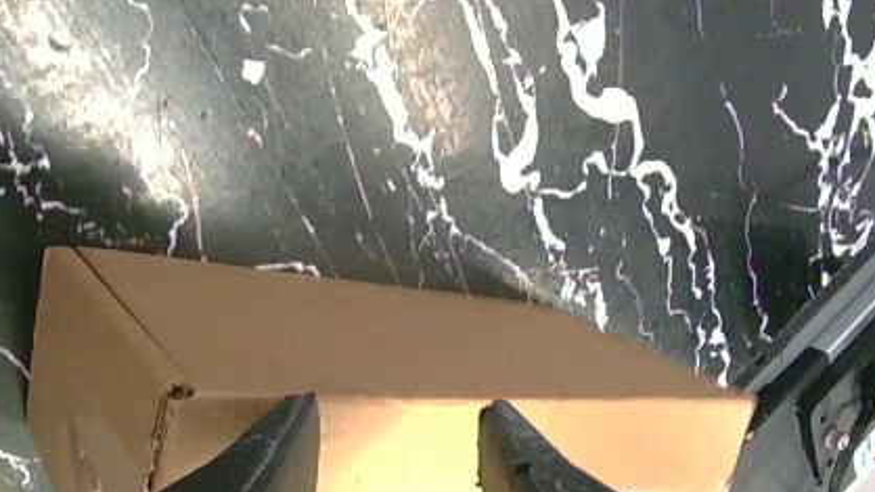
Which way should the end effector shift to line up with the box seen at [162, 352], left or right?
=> left
